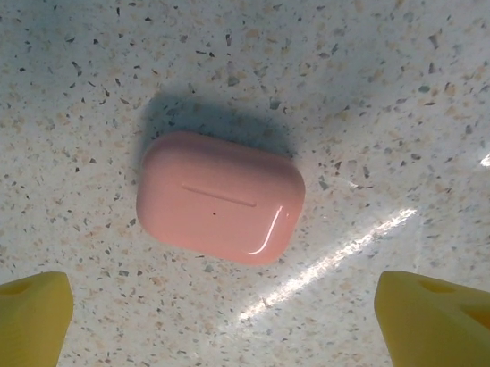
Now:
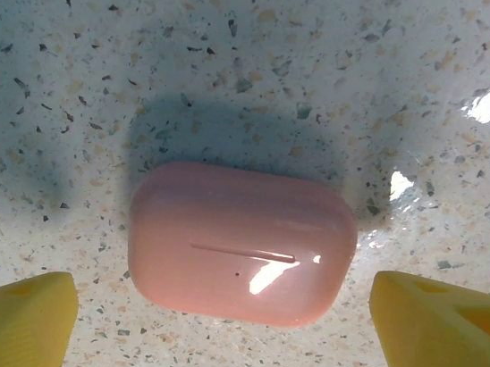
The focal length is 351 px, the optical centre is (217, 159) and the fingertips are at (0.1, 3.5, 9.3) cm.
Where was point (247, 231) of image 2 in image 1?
[224, 180]
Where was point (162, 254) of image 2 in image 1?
[161, 194]
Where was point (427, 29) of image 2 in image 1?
[363, 53]
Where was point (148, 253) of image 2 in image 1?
[152, 192]
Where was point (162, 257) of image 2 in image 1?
[161, 196]
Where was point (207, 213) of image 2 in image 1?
[197, 166]
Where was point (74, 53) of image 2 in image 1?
[117, 47]
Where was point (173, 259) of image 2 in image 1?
[169, 198]
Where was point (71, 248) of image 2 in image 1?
[92, 196]
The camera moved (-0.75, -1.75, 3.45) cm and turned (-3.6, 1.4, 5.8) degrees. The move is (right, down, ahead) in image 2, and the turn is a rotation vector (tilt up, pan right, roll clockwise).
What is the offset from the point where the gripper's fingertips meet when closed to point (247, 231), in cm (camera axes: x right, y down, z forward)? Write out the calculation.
In image 1: (224, 180)
Lens distortion: small
Without the rotation = (224, 180) rotated by (3.6, -1.4, -5.8) degrees = (216, 158)
Disparity in y = 158 − 231 = -73 px
Pixels from centre = 158 − 159 = -1 px
Depth = (focal length × move down − pixels from centre × move ahead) ÷ disparity = (351 × (-1.75) − (-1) × 3.45) ÷ (-73) = (-614.25 − (-3.45)) ÷ (-73) = -610.8 ÷ (-73) = 8.4 cm
Right of the camera = (x − centre x) × depth ÷ focal length = (247 − 217) × 8.4 ÷ 351 = 0.7 cm
Down from the camera = (y − centre y) × depth ÷ focal length = (231 − 159) × 8.4 ÷ 351 = 1.7 cm
From the fingertips = (right, down, depth) − fingertips = (0.7, 1.7, 8.4) − (0.1, 3.5, 9.3) = (0.6, -1.8, -0.9) cm
Would the fingertips close on that exact spot? no
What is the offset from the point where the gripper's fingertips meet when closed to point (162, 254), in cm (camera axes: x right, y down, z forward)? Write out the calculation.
In image 1: (161, 194)
Lens distortion: small
Without the rotation = (161, 194) rotated by (3.6, -1.4, -5.8) degrees = (155, 178)
Disparity in y = 178 − 254 = -76 px
Pixels from centre = 178 − 159 = 19 px
Depth = (focal length × move down − pixels from centre × move ahead) ÷ disparity = (351 × (-1.75) − 19 × 3.45) ÷ (-76) = (-614.25 − 65.55) ÷ (-76) = -679.8 ÷ (-76) = 8.9 cm
Right of the camera = (x − centre x) × depth ÷ focal length = (162 − 217) × 8.9 ÷ 351 = -1.4 cm
Down from the camera = (y − centre y) × depth ÷ focal length = (254 − 159) × 8.9 ÷ 351 = 2.4 cm
From the fingertips = (right, down, depth) − fingertips = (-1.4, 2.4, 8.9) − (0.1, 3.5, 9.3) = (-1.5, -1.1, -0.4) cm
Would the fingertips close on that exact spot? maybe
